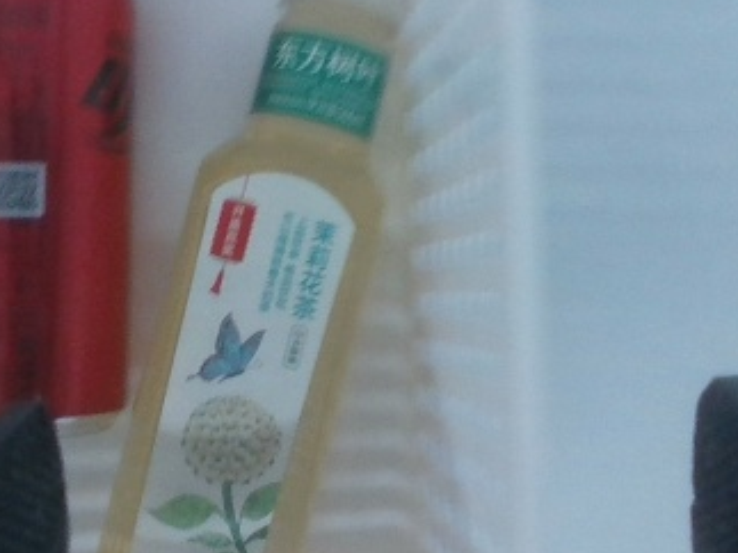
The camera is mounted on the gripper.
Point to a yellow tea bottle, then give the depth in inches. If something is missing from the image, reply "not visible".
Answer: (x=268, y=311), 11 in
